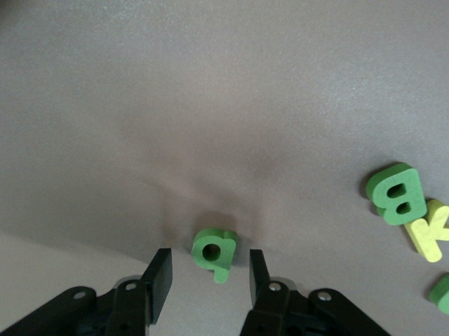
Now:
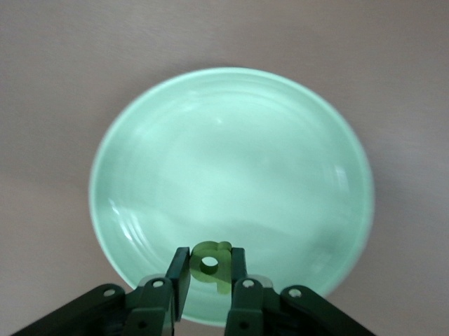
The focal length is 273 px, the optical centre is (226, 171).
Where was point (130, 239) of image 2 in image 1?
out of view
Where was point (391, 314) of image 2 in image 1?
[202, 83]
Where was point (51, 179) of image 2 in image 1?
out of view
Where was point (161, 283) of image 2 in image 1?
on the gripper
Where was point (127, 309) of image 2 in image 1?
on the gripper
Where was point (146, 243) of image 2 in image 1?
out of view
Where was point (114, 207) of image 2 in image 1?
out of view
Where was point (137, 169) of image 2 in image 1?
out of view
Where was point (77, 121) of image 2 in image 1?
out of view
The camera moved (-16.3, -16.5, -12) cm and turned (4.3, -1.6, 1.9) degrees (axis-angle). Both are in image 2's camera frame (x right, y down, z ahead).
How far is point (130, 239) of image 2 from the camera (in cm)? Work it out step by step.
Match in image 1: out of view, so can't triangulate
Depth ≈ 21.7 cm
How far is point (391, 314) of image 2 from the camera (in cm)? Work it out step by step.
Match in image 1: (202, 83)
Lens distortion: small
Without the rotation = (202, 83) rotated by (-4.3, 1.6, -1.9) degrees = (208, 106)
Parallax in y = 106 - 314 = -208 px
Pixels from centre = 106 - 171 = -65 px
Depth = (focal length · move down - pixels from centre · move ahead) / parallax = (273 · (-16.5) - (-65) · (-12)) / (-208) = (-4504.5 - 780) / (-208) = -5284.5 / (-208) = 25.4 cm
